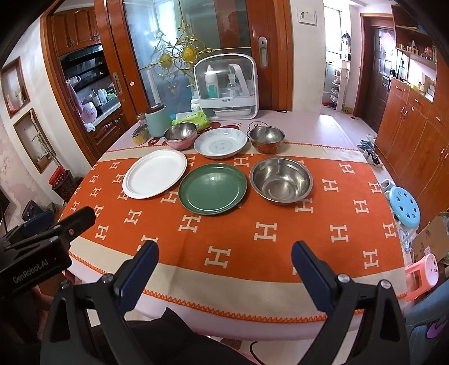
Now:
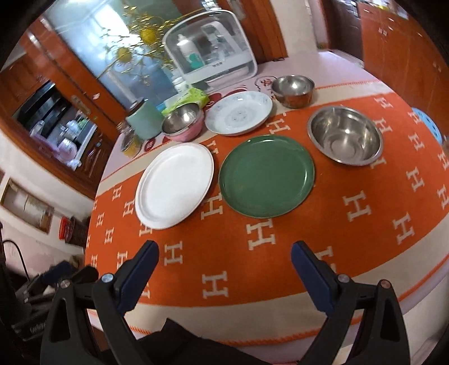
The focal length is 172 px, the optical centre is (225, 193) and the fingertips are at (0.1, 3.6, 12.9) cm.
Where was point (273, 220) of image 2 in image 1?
[201, 218]
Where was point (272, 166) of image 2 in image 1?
[218, 185]
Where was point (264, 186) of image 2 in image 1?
[206, 195]
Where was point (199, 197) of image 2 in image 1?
[164, 187]
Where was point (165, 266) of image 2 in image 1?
[124, 222]
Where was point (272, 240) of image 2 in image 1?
[194, 230]
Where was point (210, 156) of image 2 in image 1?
[185, 165]
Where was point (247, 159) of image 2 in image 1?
[205, 175]
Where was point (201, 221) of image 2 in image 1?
[159, 203]
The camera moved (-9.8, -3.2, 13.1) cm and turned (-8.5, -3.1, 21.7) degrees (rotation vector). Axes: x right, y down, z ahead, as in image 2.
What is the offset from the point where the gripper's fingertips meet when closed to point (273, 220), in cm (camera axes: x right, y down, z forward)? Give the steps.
Match in image 1: (201, 218)
Lens distortion: small
With the camera's turn undone = (201, 218) rotated by (8.5, 3.1, -21.7) degrees = (216, 198)
Parallax in x = 216 − 273 = -57 px
Pixels from centre = 216 − 225 = -9 px
Depth = (focal length × move right − pixels from centre × move ahead) / parallax = (172 × (-9.8) − (-9) × 13.1) / (-57) = (-1685.6 − (-117.9)) / (-57) = -1567.7 / (-57) = 27.5 cm
Right of the camera ≈ 8.0 cm
Down from the camera ≈ 4.5 cm
From the fingertips = (right, down, depth) − fingertips = (8.0, 4.5, 27.5) − (0.1, 3.6, 12.9) = (7.9, 0.9, 14.6) cm
Would the fingertips close on that exact spot? no
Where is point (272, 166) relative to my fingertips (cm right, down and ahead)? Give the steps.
Match in image 1: (218, 185)
Lens distortion: small
With the camera's turn undone = (218, 185) rotated by (8.5, 3.1, -21.7) degrees = (220, 161)
Parallax in x = 220 − 272 = -52 px
Pixels from centre = 220 − 225 = -5 px
Depth = (focal length × move right − pixels from centre × move ahead) / parallax = (172 × (-9.8) − (-5) × 13.1) / (-52) = (-1685.6 − (-65.5)) / (-52) = -1620.1 / (-52) = 31.2 cm
Right of the camera ≈ 8.8 cm
Down from the camera ≈ -5.2 cm
From the fingertips = (right, down, depth) − fingertips = (8.8, -5.2, 31.2) − (0.1, 3.6, 12.9) = (8.7, -8.8, 18.3) cm
Would the fingertips close on that exact spot? no
